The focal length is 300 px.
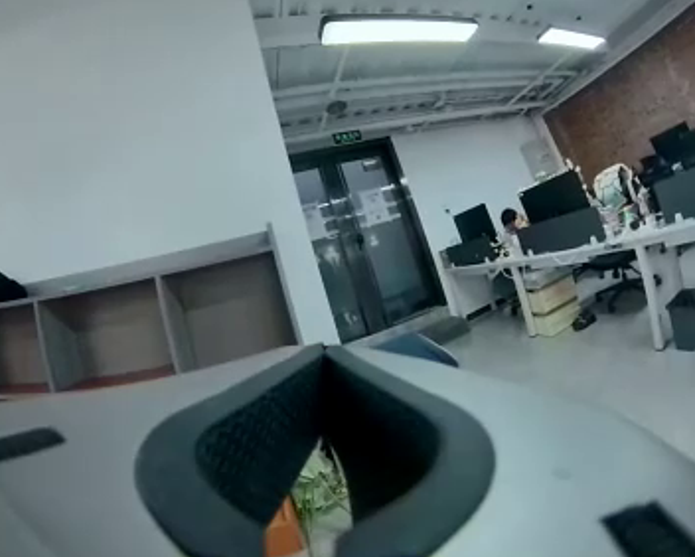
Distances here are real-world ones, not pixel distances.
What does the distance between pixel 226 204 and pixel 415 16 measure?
1723 mm

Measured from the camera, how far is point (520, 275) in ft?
8.576

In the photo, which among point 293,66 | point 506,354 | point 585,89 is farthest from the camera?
point 585,89

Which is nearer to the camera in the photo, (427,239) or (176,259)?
(176,259)

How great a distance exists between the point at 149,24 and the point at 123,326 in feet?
3.251

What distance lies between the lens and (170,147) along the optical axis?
677 millimetres

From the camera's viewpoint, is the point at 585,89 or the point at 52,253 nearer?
the point at 52,253

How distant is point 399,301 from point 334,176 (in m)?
1.766

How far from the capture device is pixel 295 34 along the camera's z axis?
152.2cm

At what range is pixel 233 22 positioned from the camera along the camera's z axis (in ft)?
2.364

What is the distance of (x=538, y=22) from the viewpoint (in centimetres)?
210.0

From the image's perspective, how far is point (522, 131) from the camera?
4.147m

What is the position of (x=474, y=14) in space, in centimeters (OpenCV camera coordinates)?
(122.3, -225.0, 188.0)

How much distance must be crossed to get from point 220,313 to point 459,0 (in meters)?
2.780

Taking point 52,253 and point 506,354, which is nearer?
point 52,253

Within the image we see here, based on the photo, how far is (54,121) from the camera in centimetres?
57.4

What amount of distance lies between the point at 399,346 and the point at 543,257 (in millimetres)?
1663

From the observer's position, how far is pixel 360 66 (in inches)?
89.13

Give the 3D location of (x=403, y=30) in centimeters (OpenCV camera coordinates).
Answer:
(39.1, -150.9, 142.4)

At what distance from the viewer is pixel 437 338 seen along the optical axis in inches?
131.25

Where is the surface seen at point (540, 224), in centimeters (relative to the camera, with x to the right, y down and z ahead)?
(153.2, -35.7, 214.4)

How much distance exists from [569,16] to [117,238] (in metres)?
4.314

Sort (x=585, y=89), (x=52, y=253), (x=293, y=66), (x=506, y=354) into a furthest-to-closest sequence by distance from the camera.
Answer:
(x=585, y=89) → (x=506, y=354) → (x=293, y=66) → (x=52, y=253)
